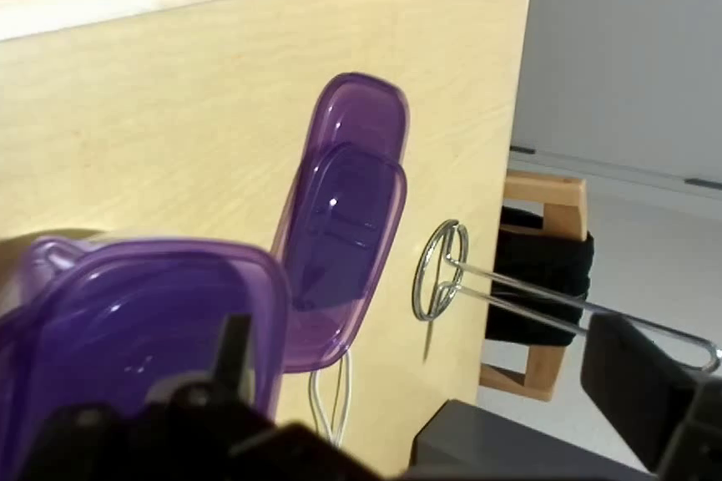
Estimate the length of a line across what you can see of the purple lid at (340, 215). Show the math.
Actual size ≈ 27.5 cm
Edges: (293, 372), (382, 81)
Apparent size = sqrt((382 - 293)^2 + (372 - 81)^2) = 304 px
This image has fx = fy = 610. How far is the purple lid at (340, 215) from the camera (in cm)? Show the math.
Depth = focal length * actual size / apparent size = 610 * 27.5 / 304 = 55.2 cm
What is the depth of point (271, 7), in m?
0.423
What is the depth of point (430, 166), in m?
0.690
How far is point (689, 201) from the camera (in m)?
2.113
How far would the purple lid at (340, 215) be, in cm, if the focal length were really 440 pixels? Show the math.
Depth = focal length * actual size / apparent size = 440 * 27.5 / 304 = 39.8 cm
